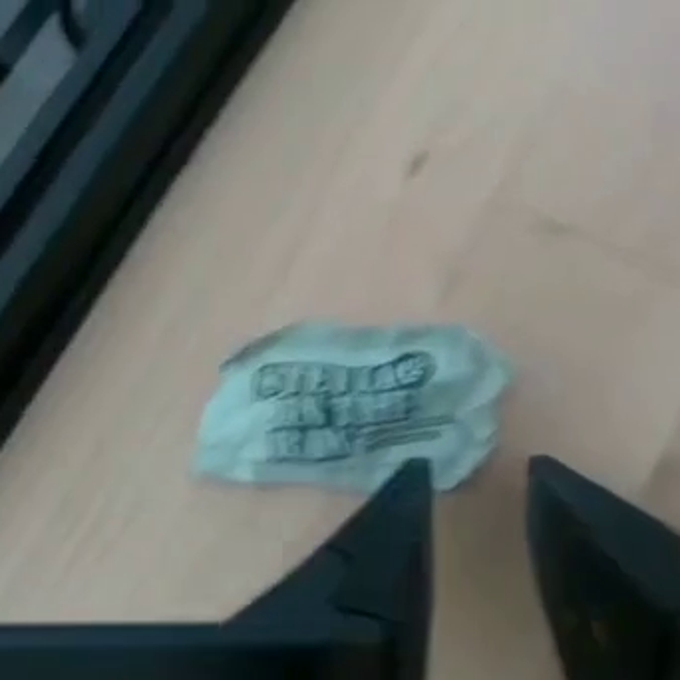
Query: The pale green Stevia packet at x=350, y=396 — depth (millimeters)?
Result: around 114mm
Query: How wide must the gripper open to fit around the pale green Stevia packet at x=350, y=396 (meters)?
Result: around 0.029m
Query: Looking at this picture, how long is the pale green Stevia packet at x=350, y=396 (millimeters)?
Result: around 53mm
